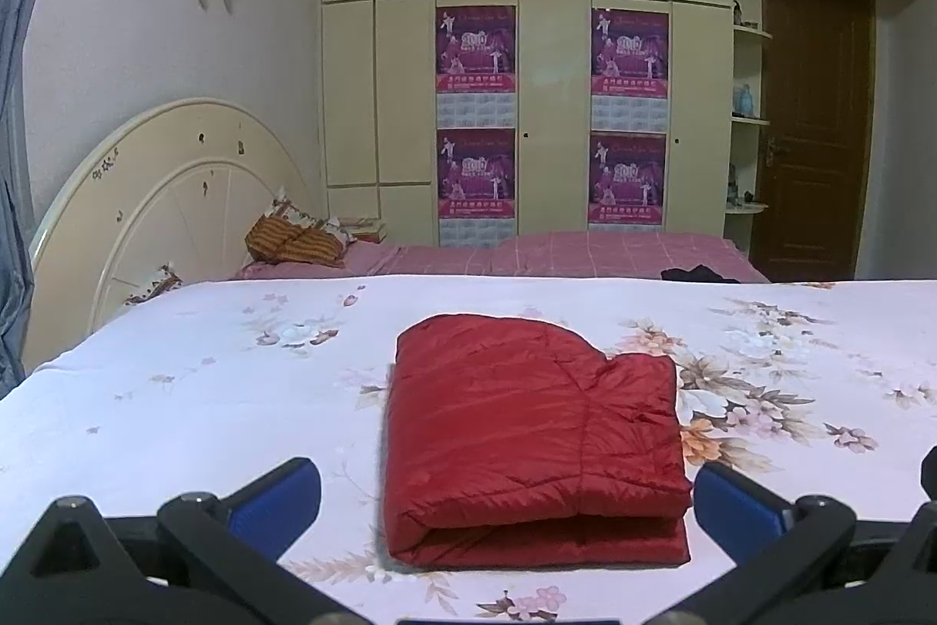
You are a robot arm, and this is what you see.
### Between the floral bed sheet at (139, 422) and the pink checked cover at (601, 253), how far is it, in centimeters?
184.0 cm

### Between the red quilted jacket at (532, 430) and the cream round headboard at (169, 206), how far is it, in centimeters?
144.9 cm

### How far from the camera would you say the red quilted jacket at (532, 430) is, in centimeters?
42.7 cm

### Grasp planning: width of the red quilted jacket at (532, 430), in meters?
0.244 m

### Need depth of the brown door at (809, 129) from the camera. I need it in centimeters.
305.3 cm

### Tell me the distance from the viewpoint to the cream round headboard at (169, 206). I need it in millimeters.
1416 mm

